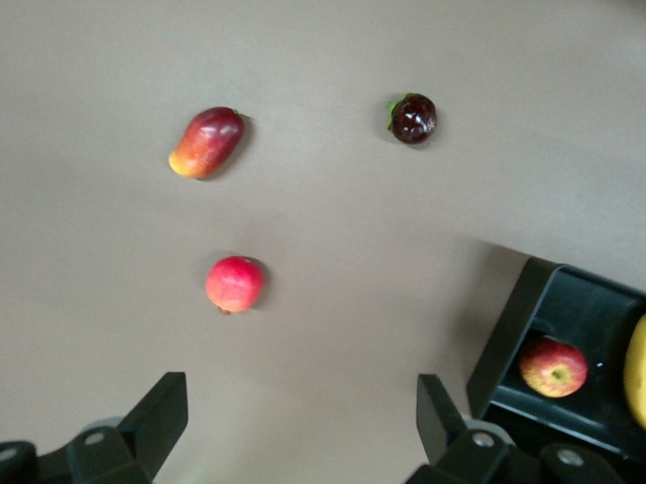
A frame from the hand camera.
What forward distance along the gripper's axis separates the fingertips from the red fruit at 234,281? Measure in metres.
=> Something like 0.371 m.
Estimate how much forward motion is left before the fingertips come level with the apple at 552,367. Measure in metres.
=> Approximately 0.313 m.
Should the TCP slide left or right to align with the red fruit at 234,281?
=> Left, no doubt.
